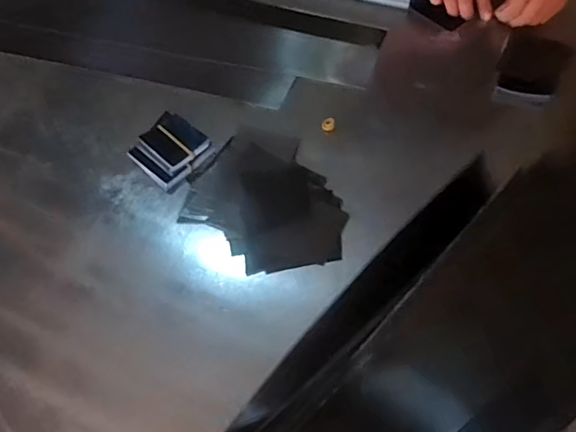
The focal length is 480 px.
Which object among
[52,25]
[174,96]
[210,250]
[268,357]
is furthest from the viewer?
[52,25]

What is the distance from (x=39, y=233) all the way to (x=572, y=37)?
0.79 m

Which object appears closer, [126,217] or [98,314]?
[98,314]

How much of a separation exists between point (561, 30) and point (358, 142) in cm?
34.0

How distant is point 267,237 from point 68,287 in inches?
10.15

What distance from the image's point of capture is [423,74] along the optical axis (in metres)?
0.74

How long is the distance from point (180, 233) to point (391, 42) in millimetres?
451

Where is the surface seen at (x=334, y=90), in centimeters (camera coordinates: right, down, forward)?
(7.1, -19.2, 73.6)

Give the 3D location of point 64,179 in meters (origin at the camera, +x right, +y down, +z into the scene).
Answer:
(-0.315, -0.052, 0.679)

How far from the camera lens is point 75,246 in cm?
63.0

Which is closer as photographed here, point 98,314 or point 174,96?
point 98,314

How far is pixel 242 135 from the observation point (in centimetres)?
69.2

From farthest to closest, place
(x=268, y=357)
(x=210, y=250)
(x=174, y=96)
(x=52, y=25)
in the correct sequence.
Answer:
(x=52, y=25) > (x=174, y=96) > (x=210, y=250) > (x=268, y=357)

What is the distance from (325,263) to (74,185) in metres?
0.37

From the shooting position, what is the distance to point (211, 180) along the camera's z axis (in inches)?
26.04

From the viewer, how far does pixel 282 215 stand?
0.63 meters

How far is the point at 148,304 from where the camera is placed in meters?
0.58

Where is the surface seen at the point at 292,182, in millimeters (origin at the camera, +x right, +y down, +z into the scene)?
(6, -45, 651)

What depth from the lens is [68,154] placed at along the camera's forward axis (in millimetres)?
701

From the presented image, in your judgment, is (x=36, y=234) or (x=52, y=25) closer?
(x=36, y=234)

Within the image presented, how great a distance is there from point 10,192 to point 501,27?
0.79 m

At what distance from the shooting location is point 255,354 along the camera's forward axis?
549 mm

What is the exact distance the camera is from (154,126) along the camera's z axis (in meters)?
0.69
